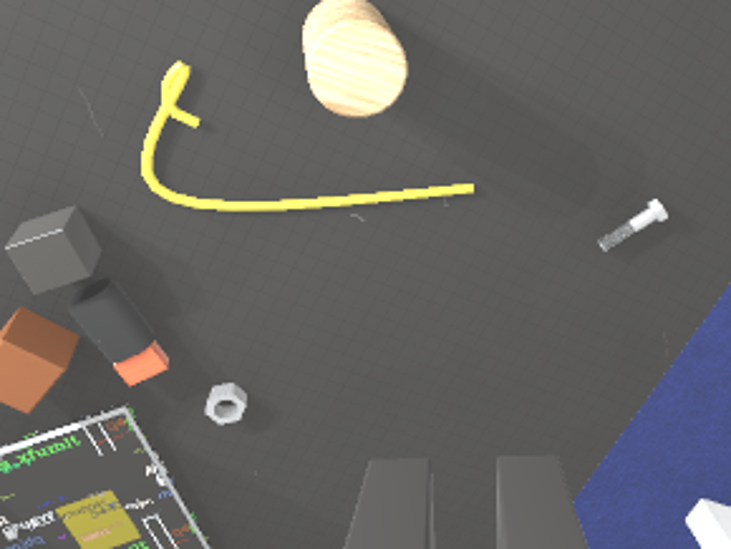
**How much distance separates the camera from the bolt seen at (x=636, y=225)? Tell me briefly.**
The camera is separated from the bolt seen at (x=636, y=225) by 0.419 metres.

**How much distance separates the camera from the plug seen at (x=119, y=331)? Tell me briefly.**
The camera is separated from the plug seen at (x=119, y=331) by 0.408 metres.

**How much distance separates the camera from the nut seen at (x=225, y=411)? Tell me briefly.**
The camera is separated from the nut seen at (x=225, y=411) by 0.457 metres.

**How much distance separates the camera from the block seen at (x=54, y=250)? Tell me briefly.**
The camera is separated from the block seen at (x=54, y=250) by 0.373 metres.

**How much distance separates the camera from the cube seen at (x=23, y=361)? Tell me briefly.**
The camera is separated from the cube seen at (x=23, y=361) by 0.394 metres.

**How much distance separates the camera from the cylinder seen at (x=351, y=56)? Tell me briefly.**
The camera is separated from the cylinder seen at (x=351, y=56) by 0.306 metres.

